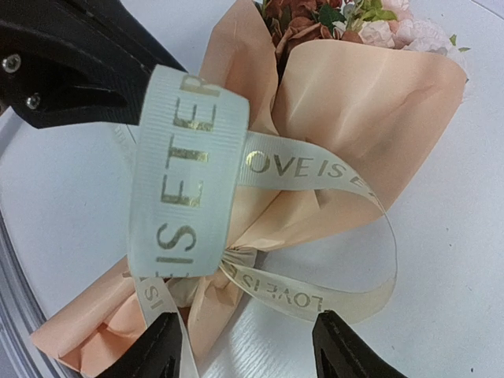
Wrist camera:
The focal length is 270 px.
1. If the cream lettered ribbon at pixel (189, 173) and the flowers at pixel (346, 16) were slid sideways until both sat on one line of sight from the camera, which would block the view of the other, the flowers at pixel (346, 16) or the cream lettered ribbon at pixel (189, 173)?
the cream lettered ribbon
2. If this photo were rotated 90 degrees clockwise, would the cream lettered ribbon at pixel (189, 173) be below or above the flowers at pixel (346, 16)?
above
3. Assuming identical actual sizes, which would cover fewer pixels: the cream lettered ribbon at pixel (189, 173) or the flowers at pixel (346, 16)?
the flowers
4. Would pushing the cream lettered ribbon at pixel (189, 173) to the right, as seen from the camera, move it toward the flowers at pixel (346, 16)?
yes
